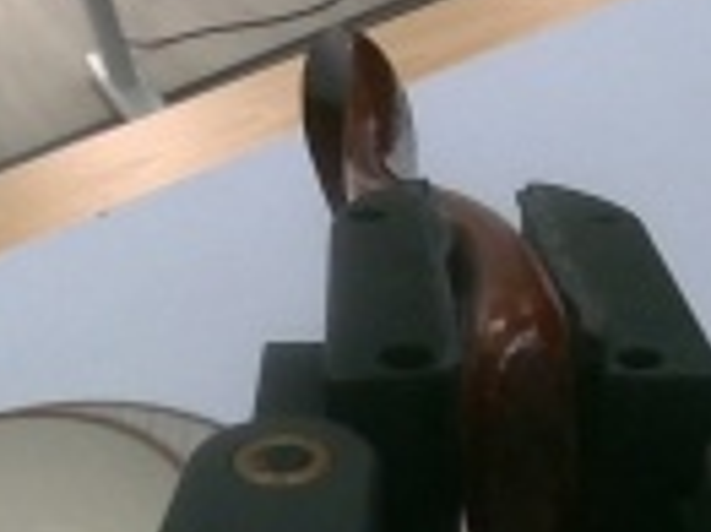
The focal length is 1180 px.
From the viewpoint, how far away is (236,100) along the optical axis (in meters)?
0.566

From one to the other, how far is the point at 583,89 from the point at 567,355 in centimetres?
40.1

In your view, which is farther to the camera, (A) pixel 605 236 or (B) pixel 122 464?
(B) pixel 122 464

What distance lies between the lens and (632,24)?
0.511 meters

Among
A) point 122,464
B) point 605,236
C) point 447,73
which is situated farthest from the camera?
point 447,73

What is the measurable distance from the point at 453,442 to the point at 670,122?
15.13 inches

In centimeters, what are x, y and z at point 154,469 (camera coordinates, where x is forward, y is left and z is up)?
(24.8, 4.2, -4.3)

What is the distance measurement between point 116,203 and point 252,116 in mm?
79

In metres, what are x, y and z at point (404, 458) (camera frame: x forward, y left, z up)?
(0.084, -0.004, -0.014)

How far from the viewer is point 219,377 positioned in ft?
1.234

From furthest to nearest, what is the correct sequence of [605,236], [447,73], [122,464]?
[447,73], [122,464], [605,236]

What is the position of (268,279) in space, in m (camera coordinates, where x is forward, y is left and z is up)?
(0.412, 0.030, -0.005)

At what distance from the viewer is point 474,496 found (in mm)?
91

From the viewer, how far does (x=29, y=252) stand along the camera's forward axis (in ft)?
1.477

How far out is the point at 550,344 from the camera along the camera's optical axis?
0.090 metres

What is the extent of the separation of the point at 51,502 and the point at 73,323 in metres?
0.156

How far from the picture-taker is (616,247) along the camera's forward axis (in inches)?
4.03

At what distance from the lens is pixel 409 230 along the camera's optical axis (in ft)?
0.345

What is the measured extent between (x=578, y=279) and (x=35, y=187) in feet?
1.521

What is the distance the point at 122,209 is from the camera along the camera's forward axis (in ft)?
1.520

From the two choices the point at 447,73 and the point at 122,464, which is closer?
the point at 122,464

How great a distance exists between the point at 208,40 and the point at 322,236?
5.753 feet
